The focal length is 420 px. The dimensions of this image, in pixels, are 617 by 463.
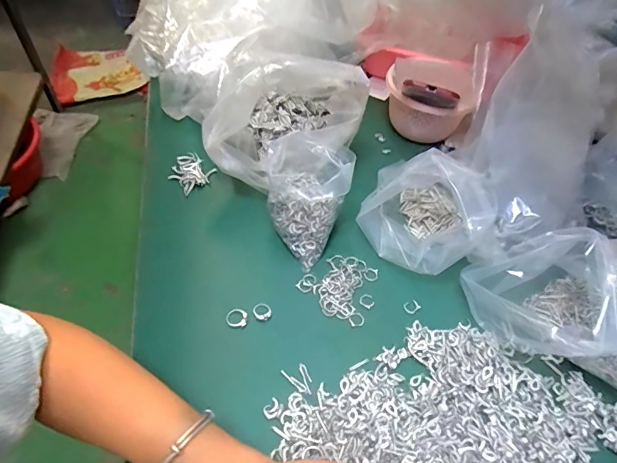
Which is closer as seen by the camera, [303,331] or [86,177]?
[303,331]

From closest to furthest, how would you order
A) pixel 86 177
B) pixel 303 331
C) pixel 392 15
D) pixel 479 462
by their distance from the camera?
pixel 479 462 < pixel 303 331 < pixel 392 15 < pixel 86 177

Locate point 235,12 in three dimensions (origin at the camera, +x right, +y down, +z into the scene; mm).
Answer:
(-114, -343, 658)

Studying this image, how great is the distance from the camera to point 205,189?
0.586m

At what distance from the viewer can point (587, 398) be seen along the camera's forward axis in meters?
0.444

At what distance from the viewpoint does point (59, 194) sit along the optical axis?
143.8cm

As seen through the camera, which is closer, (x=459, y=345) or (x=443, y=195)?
(x=459, y=345)

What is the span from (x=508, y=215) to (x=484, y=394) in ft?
0.772

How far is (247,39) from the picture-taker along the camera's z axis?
635 millimetres

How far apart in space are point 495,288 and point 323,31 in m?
0.486

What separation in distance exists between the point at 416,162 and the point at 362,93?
0.394 feet

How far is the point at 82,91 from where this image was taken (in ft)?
5.671

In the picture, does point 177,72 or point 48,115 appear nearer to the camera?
point 177,72

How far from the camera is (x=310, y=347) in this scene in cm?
45.4

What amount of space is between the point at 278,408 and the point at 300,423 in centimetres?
2.7

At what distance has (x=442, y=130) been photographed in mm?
672

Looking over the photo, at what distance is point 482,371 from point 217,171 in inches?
16.64

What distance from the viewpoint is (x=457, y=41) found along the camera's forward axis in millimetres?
782

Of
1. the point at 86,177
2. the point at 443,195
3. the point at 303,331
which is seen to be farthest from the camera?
the point at 86,177

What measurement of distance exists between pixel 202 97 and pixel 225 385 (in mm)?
431

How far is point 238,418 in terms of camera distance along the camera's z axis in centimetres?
40.8

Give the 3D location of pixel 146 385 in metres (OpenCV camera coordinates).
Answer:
(-0.125, 0.119, 0.324)

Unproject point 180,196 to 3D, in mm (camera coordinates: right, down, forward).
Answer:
(-175, -49, 577)
